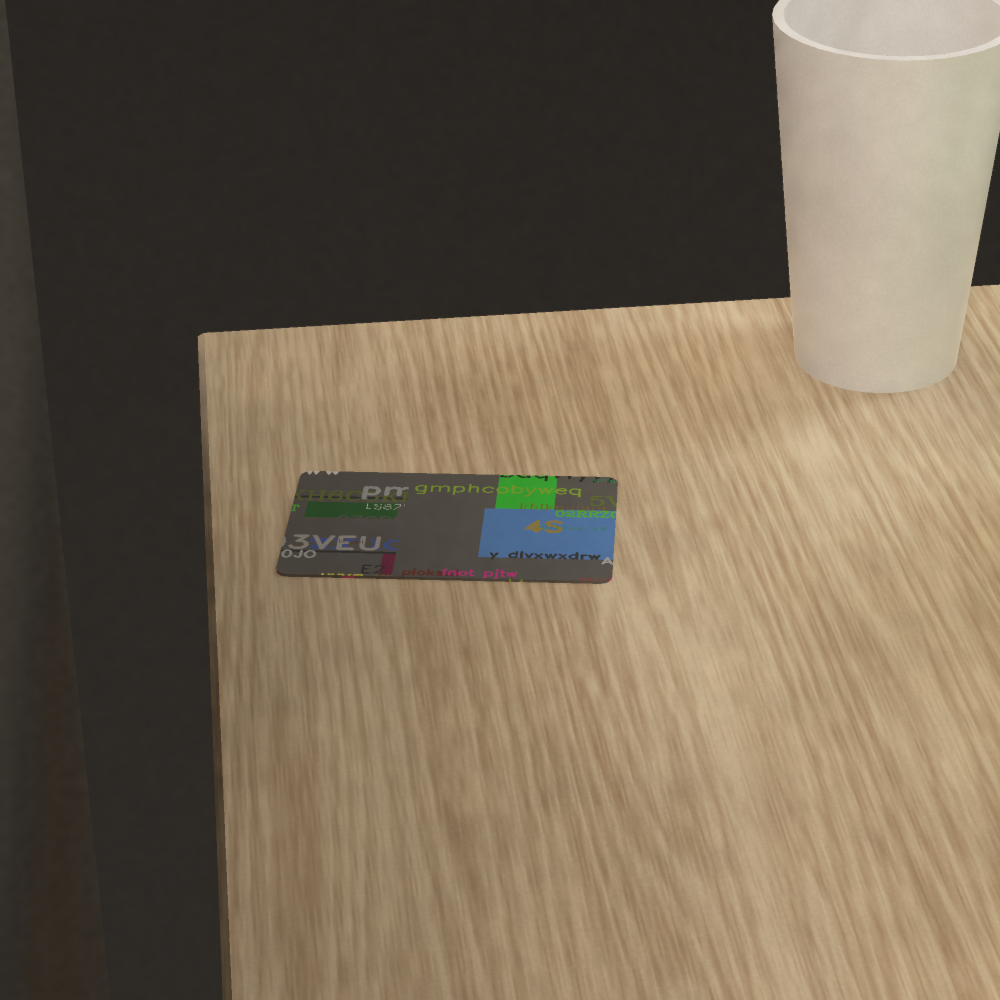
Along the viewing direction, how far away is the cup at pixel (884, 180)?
758 mm
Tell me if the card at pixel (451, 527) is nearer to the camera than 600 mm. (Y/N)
N
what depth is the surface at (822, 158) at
763 mm
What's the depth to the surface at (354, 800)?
630 mm
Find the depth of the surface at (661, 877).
604 mm
